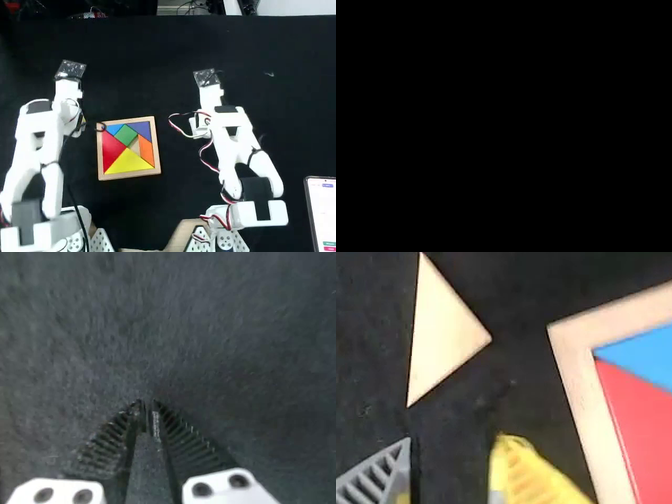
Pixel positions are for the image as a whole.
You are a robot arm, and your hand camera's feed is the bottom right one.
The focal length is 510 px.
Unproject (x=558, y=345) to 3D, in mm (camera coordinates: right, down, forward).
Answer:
(16, -10, 161)

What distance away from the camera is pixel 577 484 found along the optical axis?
172 mm

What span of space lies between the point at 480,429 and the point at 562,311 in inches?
1.81

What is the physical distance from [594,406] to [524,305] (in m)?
0.038

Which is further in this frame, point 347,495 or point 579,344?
point 579,344

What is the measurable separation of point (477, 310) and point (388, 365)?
3.4cm

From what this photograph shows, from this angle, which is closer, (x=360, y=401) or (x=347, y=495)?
(x=347, y=495)

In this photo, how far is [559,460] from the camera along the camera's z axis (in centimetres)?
17.1

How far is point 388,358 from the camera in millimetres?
164

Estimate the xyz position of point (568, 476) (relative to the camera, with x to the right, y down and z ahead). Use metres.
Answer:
(0.021, 0.032, 0.171)

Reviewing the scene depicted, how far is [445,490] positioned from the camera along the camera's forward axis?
172 mm

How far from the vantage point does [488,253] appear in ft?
0.525

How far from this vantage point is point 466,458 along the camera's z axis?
0.170 m

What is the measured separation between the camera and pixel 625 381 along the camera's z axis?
0.160 meters

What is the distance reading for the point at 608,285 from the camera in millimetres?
162

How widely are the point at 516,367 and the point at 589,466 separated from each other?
39 mm

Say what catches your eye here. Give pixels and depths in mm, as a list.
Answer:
- tray (574, 382): 162 mm
